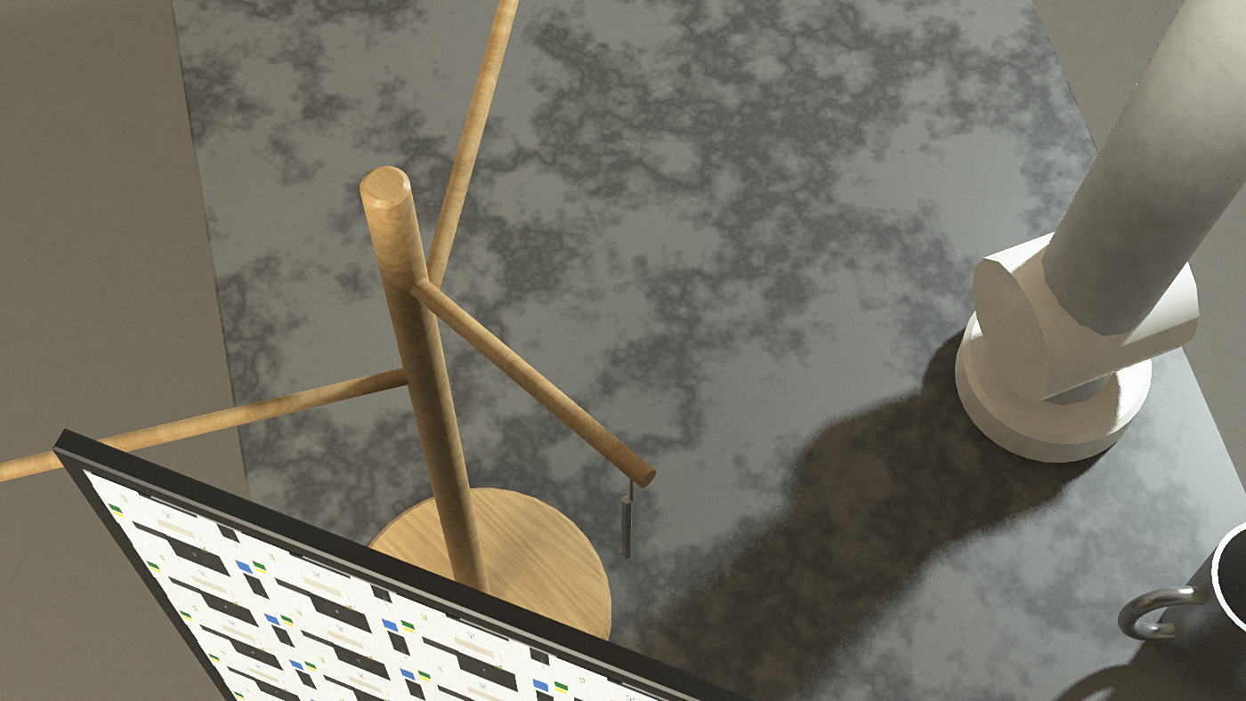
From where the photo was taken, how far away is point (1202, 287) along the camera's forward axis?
2027mm

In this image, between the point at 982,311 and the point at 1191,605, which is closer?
the point at 1191,605

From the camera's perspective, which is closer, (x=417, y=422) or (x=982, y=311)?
(x=417, y=422)

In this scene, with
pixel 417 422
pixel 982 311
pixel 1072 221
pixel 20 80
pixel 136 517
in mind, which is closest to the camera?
pixel 136 517

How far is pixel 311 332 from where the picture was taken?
3.672ft

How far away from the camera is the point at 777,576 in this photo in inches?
41.14

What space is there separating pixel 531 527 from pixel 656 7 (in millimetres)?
398

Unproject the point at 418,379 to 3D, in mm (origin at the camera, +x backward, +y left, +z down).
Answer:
(-739, 84, 12)

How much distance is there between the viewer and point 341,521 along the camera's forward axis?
1.061m

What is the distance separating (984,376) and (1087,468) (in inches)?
3.35

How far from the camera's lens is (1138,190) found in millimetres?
843

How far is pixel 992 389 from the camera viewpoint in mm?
1062

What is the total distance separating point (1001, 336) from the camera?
3.350ft

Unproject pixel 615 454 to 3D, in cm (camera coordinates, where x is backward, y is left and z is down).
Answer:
(-62.8, 0.3, 3.6)

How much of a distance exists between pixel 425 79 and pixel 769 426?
341 mm

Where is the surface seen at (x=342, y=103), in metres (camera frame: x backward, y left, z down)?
(-1.199, 0.188, -0.166)

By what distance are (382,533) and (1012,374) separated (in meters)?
0.376

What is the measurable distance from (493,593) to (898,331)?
11.99 inches

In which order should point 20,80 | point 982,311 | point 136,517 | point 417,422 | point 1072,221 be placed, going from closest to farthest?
point 136,517 → point 417,422 → point 1072,221 → point 982,311 → point 20,80

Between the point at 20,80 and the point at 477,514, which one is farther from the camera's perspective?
the point at 20,80

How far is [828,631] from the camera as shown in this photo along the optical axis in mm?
1030

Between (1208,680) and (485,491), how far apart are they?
422 mm

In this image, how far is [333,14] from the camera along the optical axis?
1.233 meters
